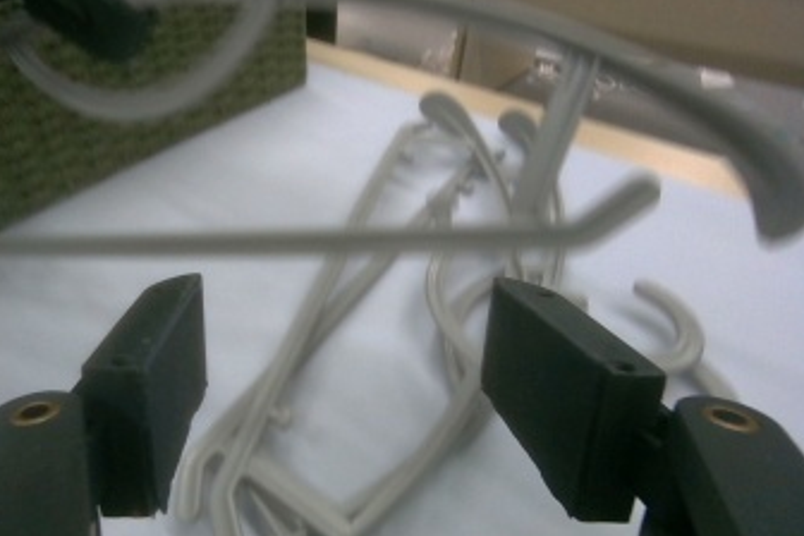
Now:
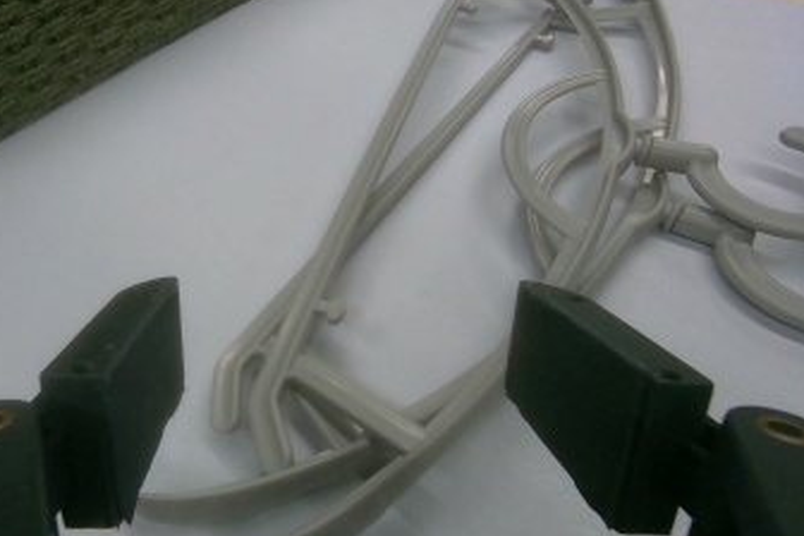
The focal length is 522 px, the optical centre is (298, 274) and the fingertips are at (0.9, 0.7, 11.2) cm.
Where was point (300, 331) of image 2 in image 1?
[255, 434]
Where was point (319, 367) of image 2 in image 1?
[269, 467]
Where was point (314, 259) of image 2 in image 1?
[269, 370]
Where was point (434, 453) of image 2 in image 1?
out of view
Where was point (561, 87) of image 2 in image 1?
[476, 223]
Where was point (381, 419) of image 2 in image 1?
[317, 514]
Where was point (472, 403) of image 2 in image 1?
[392, 500]
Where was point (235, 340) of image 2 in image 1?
[199, 440]
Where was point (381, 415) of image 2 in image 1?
[317, 510]
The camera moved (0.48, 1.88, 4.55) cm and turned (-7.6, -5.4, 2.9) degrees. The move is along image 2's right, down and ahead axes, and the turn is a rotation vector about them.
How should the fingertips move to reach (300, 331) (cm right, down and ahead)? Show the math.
Match in image 1: (255, 434)
Lens distortion: small
Corrected for the turn = (255, 434) rotated by (7.6, 5.4, -2.9) degrees = (311, 361)
Parallax in y = 361 - 331 = 30 px
Pixels from centre = 361 - 274 = 87 px
Depth = (focal length * move down - pixels from centre * move ahead) / parallax = (522 * 1.88 - 87 * 4.55) / 30 = (981.36 - 395.85) / 30 = 585.51 / 30 = 19.5 cm
Right of the camera = (x - centre x) * depth / focal length = (300 - 298) * 19.5 / 522 = 0.1 cm
Down from the camera = (y - centre y) * depth / focal length = (331 - 274) * 19.5 / 522 = 2.1 cm
Offset = (right, down, depth) - fingertips = (0.1, 2.1, 19.5) - (0.9, 0.7, 11.2) = (-0.8, 1.4, 8.3) cm
Is that point where the fingertips would close? no
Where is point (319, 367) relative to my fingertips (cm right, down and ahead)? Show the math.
Match in image 1: (269, 467)
Lens distortion: small
Corrected for the turn = (269, 467) rotated by (7.6, 5.4, -2.9) degrees = (326, 391)
Parallax in y = 391 - 367 = 24 px
Pixels from centre = 391 - 274 = 117 px
Depth = (focal length * move down - pixels from centre * move ahead) / parallax = (522 * 1.88 - 117 * 4.55) / 24 = (981.36 - 532.35) / 24 = 449.01 / 24 = 18.7 cm
Right of the camera = (x - centre x) * depth / focal length = (319 - 298) * 18.7 / 522 = 0.8 cm
Down from the camera = (y - centre y) * depth / focal length = (367 - 274) * 18.7 / 522 = 3.3 cm
Offset = (right, down, depth) - fingertips = (0.8, 3.3, 18.7) - (0.9, 0.7, 11.2) = (-0.1, 2.6, 7.5) cm
Is that point where the fingertips would close? no
